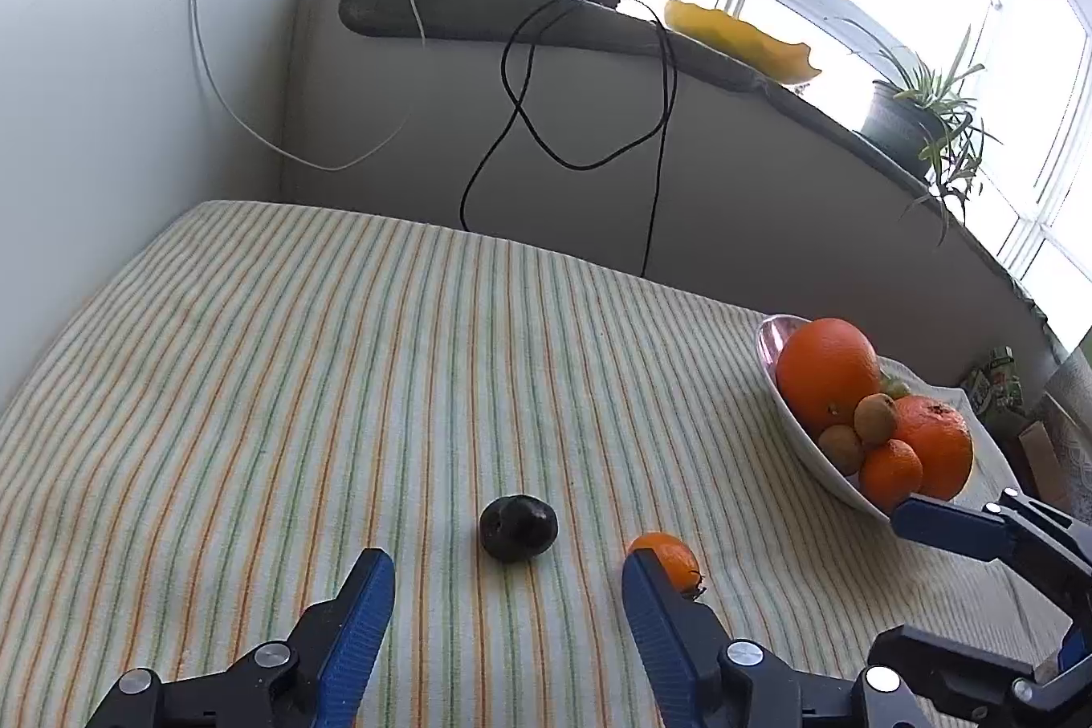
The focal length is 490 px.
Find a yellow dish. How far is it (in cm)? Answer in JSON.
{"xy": [740, 46], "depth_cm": 37.6}
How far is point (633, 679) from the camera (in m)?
0.142
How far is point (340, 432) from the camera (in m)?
0.181
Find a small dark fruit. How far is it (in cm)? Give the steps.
Location: (519, 527)
Edge pixels: (477, 533), (557, 523)
Apparent size = √((557 − 477)² + (533 − 523)²) = 81 px
True size ≈ 2.7 cm
Distance from the camera = focal length × true size ÷ apparent size = 490 × 2.7 ÷ 81 = 16.3 cm
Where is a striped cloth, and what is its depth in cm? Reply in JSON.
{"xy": [277, 379], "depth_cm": 19.1}
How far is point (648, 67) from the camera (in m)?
0.374
